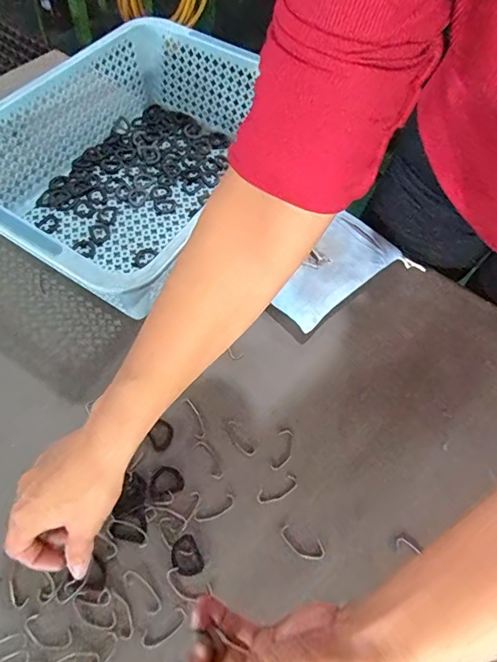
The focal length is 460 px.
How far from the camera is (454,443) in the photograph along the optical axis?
1.529 ft

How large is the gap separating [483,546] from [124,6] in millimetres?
1587

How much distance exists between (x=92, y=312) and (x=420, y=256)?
41.4 centimetres

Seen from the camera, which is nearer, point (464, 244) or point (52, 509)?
point (52, 509)

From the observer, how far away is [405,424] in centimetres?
47.7

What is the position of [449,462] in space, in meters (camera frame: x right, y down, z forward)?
(0.185, 0.120, 0.456)

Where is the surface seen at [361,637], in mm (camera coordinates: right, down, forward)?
(62, 169, 280)

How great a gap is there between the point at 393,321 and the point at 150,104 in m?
0.483

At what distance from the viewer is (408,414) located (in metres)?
0.484

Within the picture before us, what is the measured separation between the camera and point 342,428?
466 millimetres

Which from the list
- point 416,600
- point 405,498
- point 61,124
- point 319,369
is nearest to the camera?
point 416,600

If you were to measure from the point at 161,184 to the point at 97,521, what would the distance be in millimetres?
425

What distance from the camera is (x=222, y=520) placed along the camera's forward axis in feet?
1.335

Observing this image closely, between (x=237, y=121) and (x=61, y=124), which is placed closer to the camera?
(x=61, y=124)

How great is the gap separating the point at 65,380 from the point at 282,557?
0.840ft

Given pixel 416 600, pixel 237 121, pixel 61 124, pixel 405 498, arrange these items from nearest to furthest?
pixel 416 600
pixel 405 498
pixel 61 124
pixel 237 121

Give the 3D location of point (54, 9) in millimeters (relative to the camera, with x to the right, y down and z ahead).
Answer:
(-753, -1248, 1590)

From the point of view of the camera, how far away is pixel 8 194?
1.727 feet

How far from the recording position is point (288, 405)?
18.14 inches

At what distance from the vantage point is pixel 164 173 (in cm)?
60.0

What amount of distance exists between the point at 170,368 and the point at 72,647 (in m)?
0.226

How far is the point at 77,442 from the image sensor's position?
309 mm

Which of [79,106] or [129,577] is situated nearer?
[129,577]
